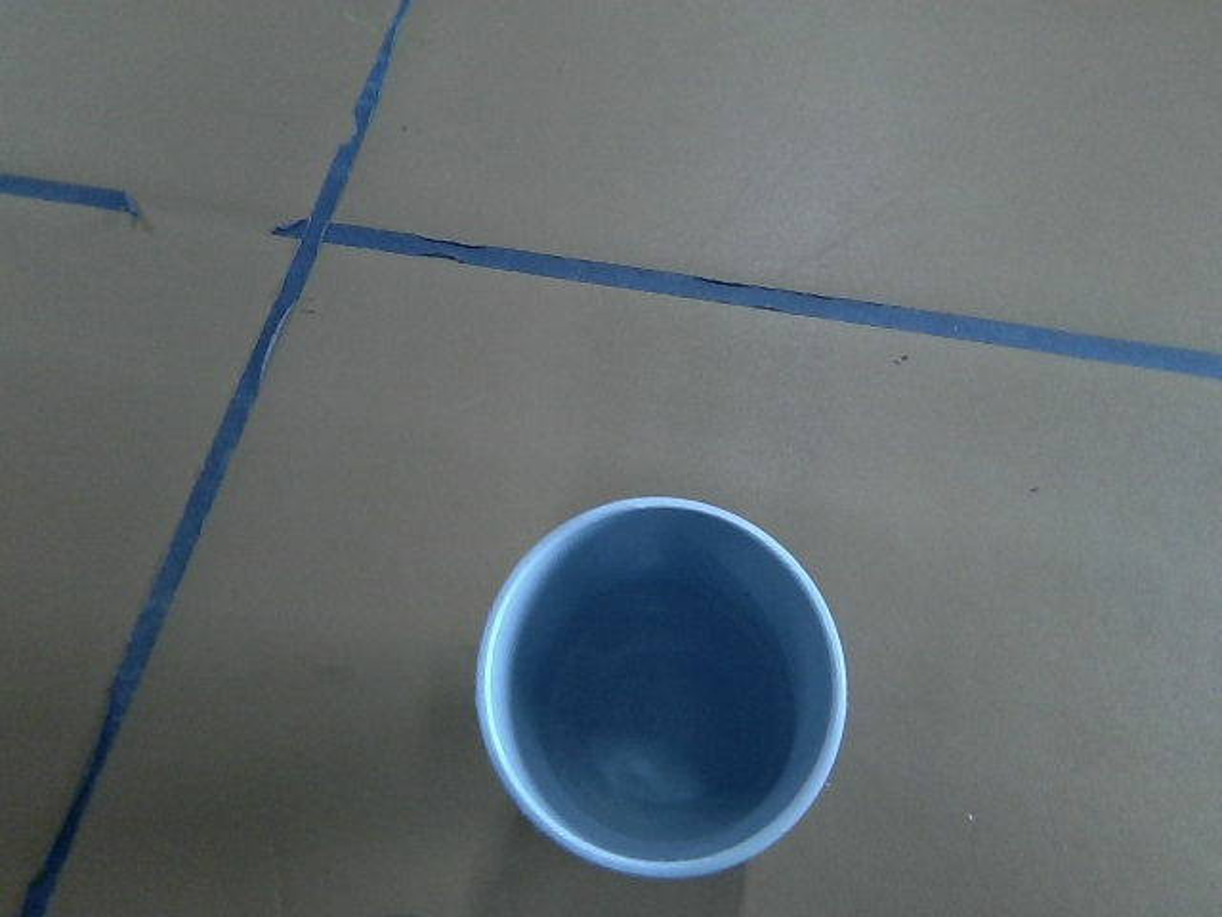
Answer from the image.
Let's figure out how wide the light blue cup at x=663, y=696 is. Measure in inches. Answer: 3.0
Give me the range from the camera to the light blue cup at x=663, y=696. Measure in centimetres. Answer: 27.8
